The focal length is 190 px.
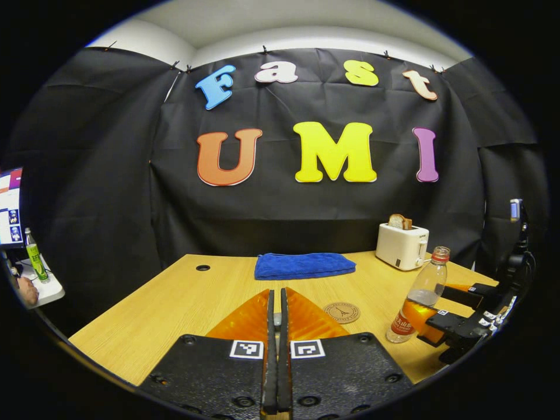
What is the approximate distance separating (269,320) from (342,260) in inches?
21.46

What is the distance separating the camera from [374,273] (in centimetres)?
51.5

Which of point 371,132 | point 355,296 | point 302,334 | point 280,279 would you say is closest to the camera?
point 302,334

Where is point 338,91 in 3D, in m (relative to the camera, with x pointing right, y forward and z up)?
(0.278, 0.684, 0.639)

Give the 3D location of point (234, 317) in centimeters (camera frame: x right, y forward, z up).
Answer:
(-2.9, 9.7, -7.7)

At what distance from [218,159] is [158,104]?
22.82 inches

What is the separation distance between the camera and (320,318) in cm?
9.5

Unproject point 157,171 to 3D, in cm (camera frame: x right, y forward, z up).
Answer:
(-58.5, 73.4, 20.9)

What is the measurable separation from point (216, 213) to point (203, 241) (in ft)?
0.545

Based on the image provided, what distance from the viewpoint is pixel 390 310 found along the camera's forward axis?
1.029ft

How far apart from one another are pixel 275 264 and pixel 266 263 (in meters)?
0.029

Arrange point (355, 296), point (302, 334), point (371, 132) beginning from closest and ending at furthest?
point (302, 334), point (355, 296), point (371, 132)

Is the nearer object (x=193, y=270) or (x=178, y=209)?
(x=193, y=270)

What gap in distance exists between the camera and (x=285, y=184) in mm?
711

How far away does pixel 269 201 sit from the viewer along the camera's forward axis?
709 millimetres

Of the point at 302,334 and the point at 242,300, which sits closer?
the point at 302,334

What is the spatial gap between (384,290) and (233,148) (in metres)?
0.806

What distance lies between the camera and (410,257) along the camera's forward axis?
47.0 cm

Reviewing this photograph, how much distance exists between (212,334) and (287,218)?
62.5cm

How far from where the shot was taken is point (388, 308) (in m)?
0.320

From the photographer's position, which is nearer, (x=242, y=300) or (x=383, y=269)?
(x=242, y=300)

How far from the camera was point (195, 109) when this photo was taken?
762mm

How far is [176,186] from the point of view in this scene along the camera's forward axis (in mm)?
732
